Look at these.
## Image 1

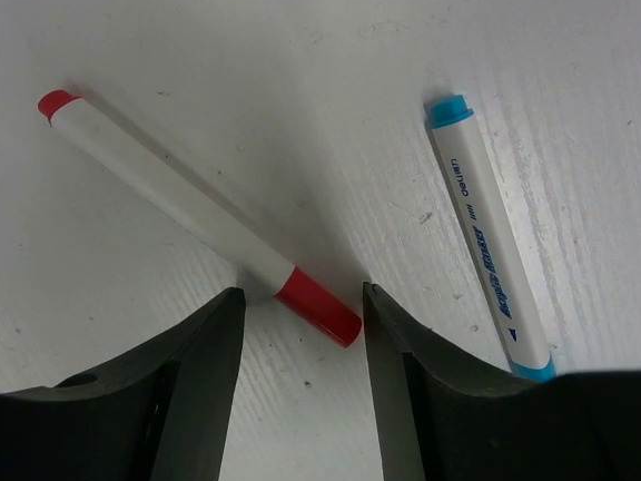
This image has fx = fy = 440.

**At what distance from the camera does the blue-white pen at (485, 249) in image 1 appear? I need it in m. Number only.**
0.138

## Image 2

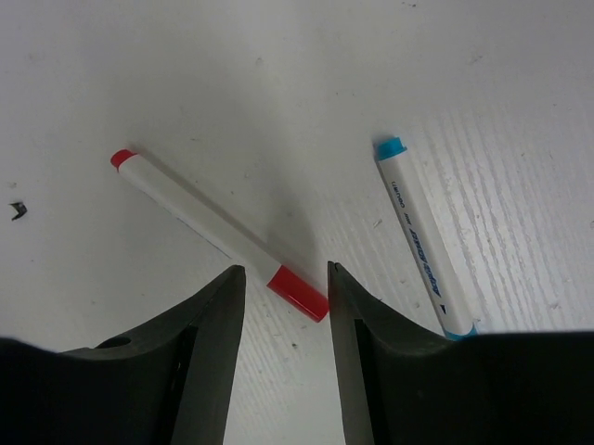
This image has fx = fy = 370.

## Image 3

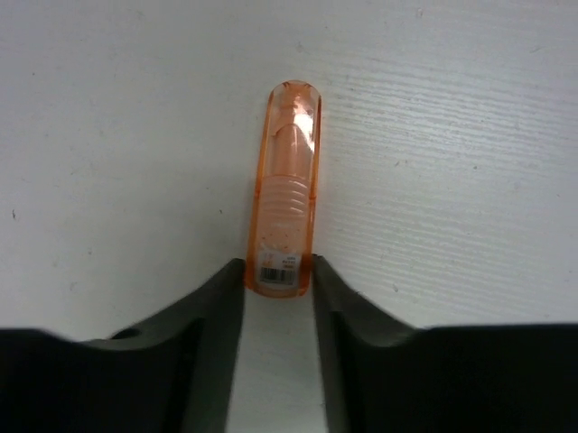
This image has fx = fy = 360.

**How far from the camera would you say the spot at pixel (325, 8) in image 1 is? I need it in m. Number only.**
0.129

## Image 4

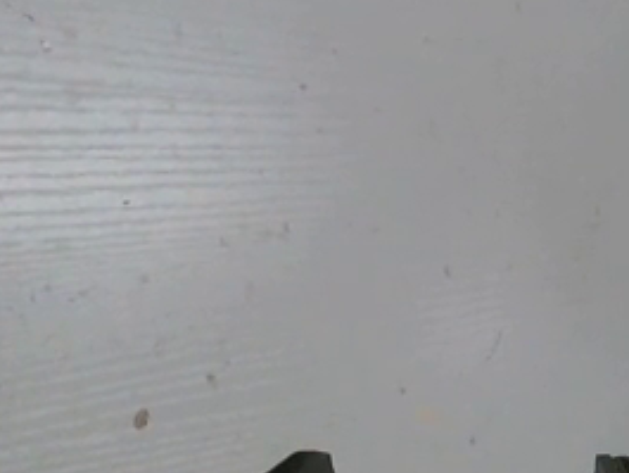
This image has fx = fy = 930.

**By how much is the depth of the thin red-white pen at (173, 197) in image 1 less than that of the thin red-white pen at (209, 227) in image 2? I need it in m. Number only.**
0.031

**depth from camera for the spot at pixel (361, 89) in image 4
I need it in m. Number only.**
0.344

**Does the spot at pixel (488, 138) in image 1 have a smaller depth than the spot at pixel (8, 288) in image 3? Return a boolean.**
True

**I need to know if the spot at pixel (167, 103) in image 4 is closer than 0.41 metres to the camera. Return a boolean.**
True

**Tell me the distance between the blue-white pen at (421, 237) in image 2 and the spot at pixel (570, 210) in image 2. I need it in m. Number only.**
0.065

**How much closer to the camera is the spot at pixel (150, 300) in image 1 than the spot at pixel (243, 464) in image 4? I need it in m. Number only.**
0.127

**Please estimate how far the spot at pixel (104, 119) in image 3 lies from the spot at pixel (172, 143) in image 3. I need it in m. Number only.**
0.032

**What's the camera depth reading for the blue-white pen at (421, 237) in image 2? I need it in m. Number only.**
0.161

